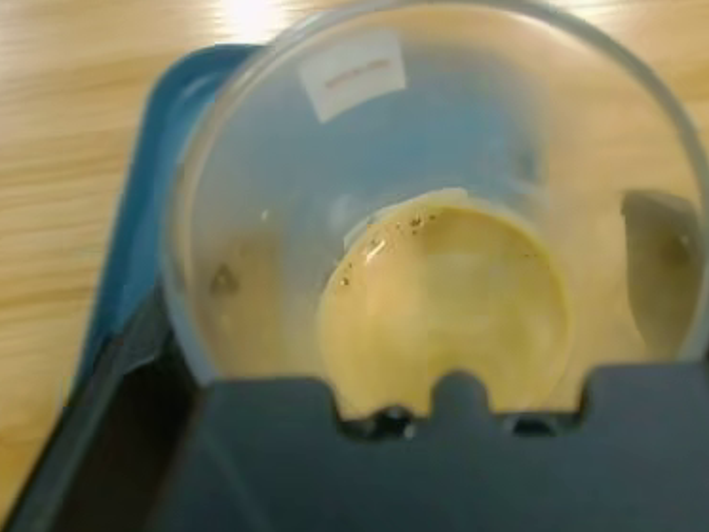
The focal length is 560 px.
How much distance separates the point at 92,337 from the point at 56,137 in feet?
0.339

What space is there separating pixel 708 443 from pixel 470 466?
0.021 m

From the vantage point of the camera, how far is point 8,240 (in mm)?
265

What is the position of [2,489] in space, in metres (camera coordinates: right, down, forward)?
(-0.127, 0.082, 0.227)

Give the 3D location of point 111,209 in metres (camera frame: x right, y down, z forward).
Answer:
(-0.104, -0.024, 0.263)

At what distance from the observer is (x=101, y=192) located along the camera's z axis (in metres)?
0.267

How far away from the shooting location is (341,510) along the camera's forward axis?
48 mm

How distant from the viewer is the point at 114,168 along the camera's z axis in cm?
27.1

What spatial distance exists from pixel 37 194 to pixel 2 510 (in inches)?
5.09

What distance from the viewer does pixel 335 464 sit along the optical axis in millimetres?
51

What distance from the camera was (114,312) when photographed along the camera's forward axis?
24.4 cm

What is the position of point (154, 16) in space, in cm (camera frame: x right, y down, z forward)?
(-9.9, -12.6, 30.0)

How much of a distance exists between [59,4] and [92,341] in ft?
0.608

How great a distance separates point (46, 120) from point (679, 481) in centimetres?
30.7

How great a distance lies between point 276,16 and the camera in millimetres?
291

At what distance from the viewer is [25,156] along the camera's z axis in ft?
0.917

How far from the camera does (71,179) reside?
0.892 ft
